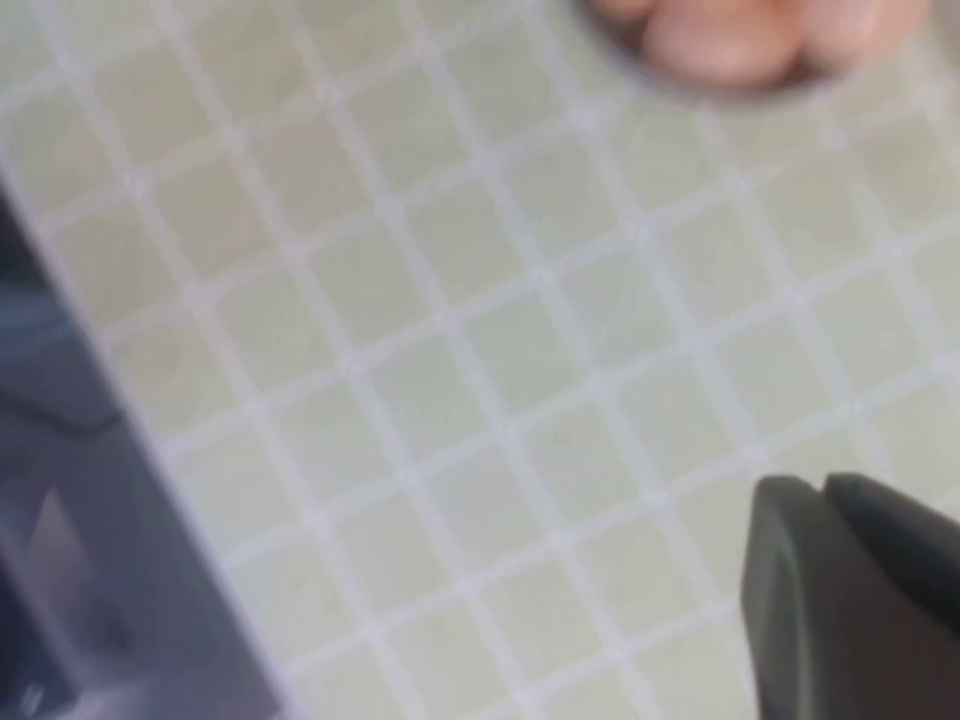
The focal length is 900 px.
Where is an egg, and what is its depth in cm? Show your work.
Location: (848, 30)
Edges: (804, 34), (912, 34)
Span in the image = 912 − 804 = 108 px
Actual span ≈ 3.2 cm
Depth = focal length × actual span ÷ span in the image = 900 × 3.2 ÷ 108 = 26.7 cm
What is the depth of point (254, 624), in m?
0.34
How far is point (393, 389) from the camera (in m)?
0.34
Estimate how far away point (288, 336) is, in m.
0.34
